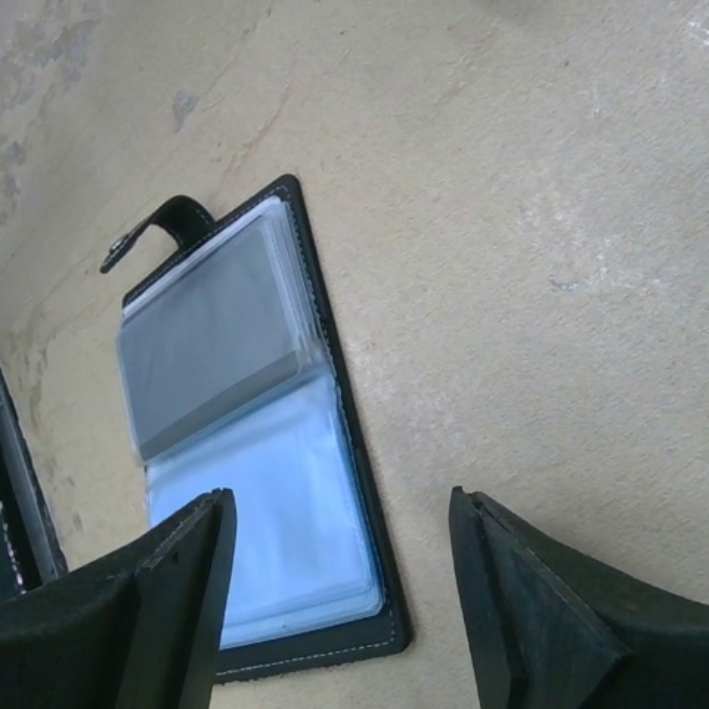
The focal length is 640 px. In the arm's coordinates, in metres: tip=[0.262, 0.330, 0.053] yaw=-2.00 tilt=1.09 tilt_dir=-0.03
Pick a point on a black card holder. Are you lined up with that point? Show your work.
Black card holder: at (377, 635)
Where the gripper would land if lowered vertically: (432, 473)
Gap right in the picture ~ -0.016 m
Gap up in the picture ~ -0.046 m
Picture right, in the arm's axes = (cos(yaw), sin(yaw)) = (cos(-2.00), sin(-2.00)) = (-0.416, -0.909)
Picture up, in the arm's axes = (-sin(yaw), cos(yaw)) = (0.909, -0.416)
Move = gap right * picture right + gap up * picture up = -0.016 * (-0.416, -0.909) + (-0.046) * (0.909, -0.416) = (-0.035, 0.034) m
Goal = tip + move = (0.262, 0.330) + (-0.035, 0.034) = (0.227, 0.364) m
Length of the move = sqrt((-0.035)**2 + 0.034**2) = 0.049 m
Lined up (within 0.02 m)? 0.049 >= 0.02, so no
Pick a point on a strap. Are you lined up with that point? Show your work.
Strap: at (180, 214)
Where the gripper would land if lowered vertically: (432, 473)
Gap right in the picture ~ -0.103 m
Gap up in the picture ~ 0.097 m
Picture right, in the arm's axes = (cos(yaw), sin(yaw)) = (cos(-2.00), sin(-2.00)) = (-0.416, -0.909)
Picture up, in the arm's axes = (-sin(yaw), cos(yaw)) = (0.909, -0.416)
Move = gap right * picture right + gap up * picture up = -0.103 * (-0.416, -0.909) + 0.097 * (0.909, -0.416) = (0.131, 0.053) m
Goal = tip + move = (0.262, 0.330) + (0.131, 0.053) = (0.393, 0.383) m
Length of the move = sqrt(0.131**2 + 0.053**2) = 0.141 m
Lined up (within 0.02 m)? 0.141 >= 0.02, so no
